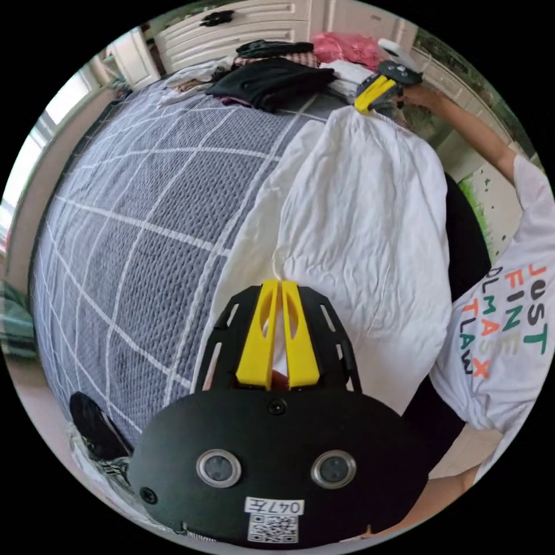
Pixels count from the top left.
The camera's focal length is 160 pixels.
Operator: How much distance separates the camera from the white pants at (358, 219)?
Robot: 18.5 centimeters
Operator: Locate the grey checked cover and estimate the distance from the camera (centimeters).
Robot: (144, 202), 20.9 centimeters
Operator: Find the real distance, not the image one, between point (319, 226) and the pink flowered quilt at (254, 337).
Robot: I'd need a view that shows the pink flowered quilt, and this one doesn't.
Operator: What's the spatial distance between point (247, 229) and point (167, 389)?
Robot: 24.4 centimeters
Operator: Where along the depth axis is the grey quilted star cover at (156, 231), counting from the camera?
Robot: I can't tell, because I don't see any grey quilted star cover.
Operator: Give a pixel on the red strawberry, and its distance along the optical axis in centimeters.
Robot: This photo doesn't show any red strawberry.
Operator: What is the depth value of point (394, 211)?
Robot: 18.3 centimeters
